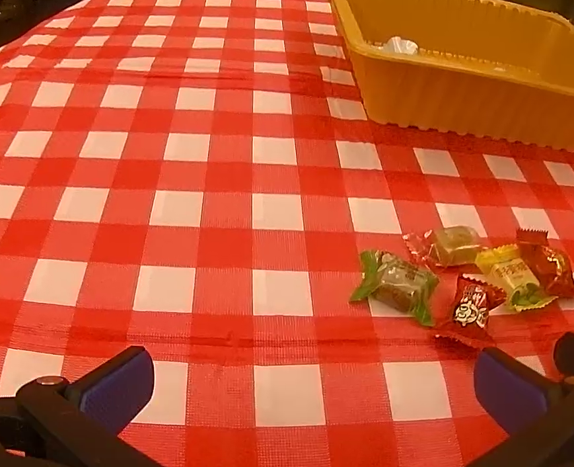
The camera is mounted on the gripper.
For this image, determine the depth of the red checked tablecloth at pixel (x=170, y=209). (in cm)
26.4 cm.

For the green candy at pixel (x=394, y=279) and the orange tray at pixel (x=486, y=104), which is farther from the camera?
The orange tray.

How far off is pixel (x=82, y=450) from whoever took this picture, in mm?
70 mm.

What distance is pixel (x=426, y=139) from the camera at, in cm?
33.9 cm.

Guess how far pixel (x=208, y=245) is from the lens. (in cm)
24.8 cm.

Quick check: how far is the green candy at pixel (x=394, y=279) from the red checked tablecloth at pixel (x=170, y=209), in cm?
12.5 cm.

